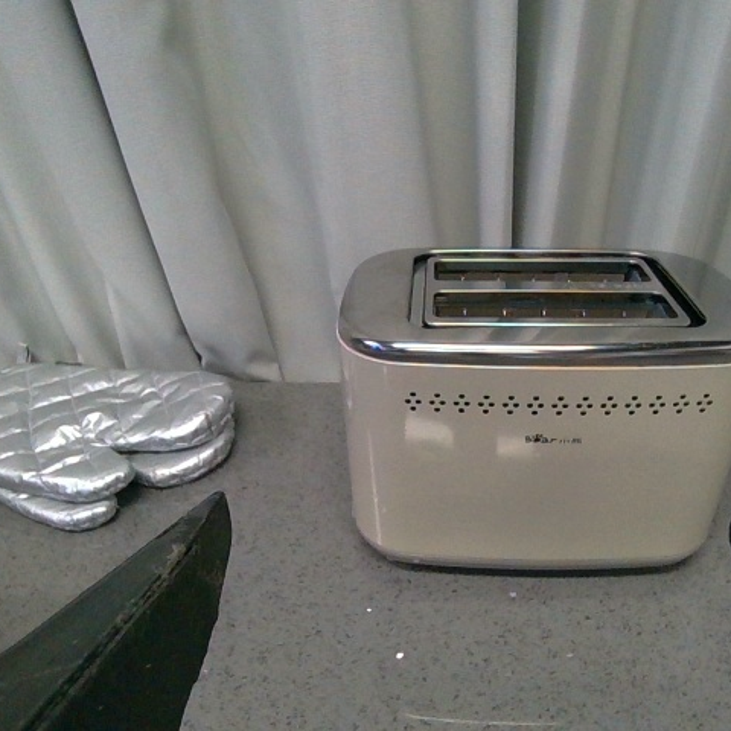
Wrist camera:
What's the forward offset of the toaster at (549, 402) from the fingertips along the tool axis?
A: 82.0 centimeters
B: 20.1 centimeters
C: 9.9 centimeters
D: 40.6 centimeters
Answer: B
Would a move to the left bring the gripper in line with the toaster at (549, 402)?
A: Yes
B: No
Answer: B
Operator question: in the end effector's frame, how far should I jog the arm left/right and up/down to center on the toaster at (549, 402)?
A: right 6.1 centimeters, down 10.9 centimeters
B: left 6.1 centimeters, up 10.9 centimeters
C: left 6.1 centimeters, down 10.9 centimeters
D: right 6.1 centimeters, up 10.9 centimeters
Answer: A
